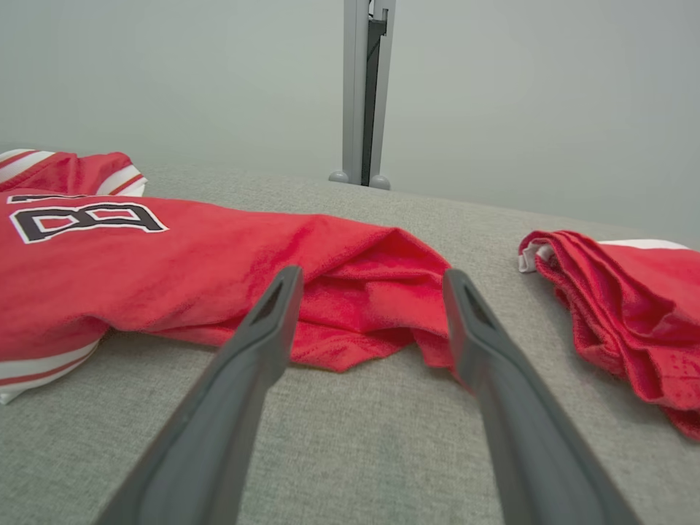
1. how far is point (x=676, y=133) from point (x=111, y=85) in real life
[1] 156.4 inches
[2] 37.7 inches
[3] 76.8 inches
[2] 37.7 inches
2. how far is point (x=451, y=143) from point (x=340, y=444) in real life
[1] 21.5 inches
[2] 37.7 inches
[1] 21.5 inches
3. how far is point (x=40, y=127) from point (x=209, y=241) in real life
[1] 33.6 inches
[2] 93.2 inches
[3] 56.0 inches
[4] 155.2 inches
[1] 33.6 inches
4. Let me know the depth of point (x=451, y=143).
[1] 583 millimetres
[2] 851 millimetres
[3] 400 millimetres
[1] 583 millimetres
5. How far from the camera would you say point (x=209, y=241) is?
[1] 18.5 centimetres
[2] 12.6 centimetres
[1] 18.5 centimetres
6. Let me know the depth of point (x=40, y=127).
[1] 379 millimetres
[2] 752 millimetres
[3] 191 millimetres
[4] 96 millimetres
[2] 752 millimetres
